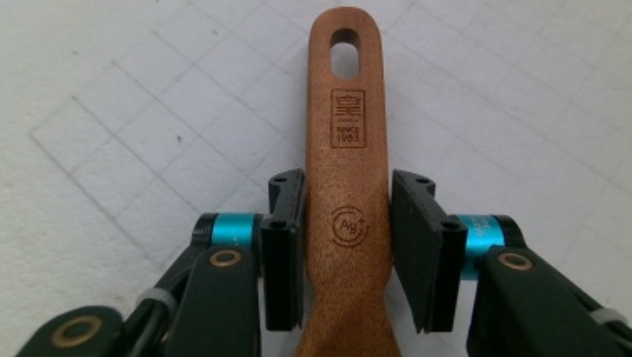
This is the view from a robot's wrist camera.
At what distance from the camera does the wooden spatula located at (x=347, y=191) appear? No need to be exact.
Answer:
93 mm.
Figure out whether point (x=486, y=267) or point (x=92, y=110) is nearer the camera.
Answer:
Point (x=486, y=267).
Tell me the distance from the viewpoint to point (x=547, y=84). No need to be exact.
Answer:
138 mm.
